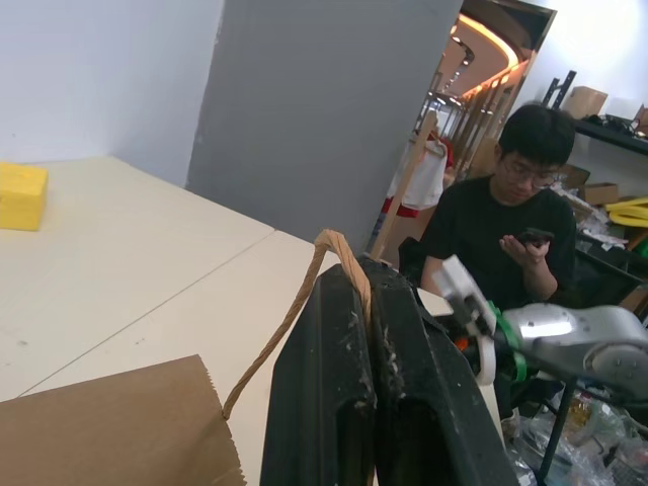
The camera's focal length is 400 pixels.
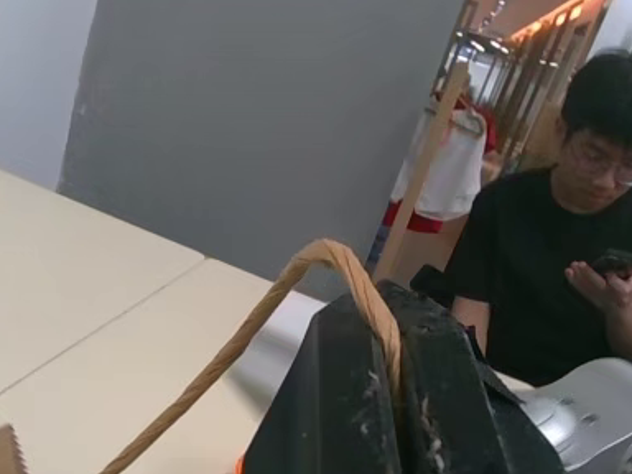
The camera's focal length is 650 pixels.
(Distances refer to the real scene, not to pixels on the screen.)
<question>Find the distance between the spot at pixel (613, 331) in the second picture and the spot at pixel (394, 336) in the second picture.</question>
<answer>About 99.5 cm, straight-line.</answer>
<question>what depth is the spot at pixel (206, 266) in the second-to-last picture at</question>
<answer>The depth is 51.7 cm.</answer>
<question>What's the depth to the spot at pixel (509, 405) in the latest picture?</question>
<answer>About 6.7 cm.</answer>
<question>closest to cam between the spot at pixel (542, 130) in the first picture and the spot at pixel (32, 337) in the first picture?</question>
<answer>The spot at pixel (32, 337) in the first picture is closer.</answer>
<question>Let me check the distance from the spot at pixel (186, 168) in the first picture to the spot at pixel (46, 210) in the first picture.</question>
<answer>Somewhere around 47.8 cm.</answer>
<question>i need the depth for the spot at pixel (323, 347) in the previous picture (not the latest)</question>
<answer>Depth: 6.3 cm.</answer>
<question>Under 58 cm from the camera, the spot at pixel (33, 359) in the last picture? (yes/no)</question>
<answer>yes</answer>
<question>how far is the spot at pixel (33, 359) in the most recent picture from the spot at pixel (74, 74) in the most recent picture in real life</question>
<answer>Looks like 61.1 cm.</answer>
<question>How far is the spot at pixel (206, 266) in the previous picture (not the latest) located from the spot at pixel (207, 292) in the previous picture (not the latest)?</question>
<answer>About 6.0 cm.</answer>
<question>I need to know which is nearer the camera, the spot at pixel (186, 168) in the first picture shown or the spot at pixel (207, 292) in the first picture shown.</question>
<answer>The spot at pixel (207, 292) in the first picture shown is nearer.</answer>
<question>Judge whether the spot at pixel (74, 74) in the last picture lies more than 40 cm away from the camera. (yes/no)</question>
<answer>yes</answer>
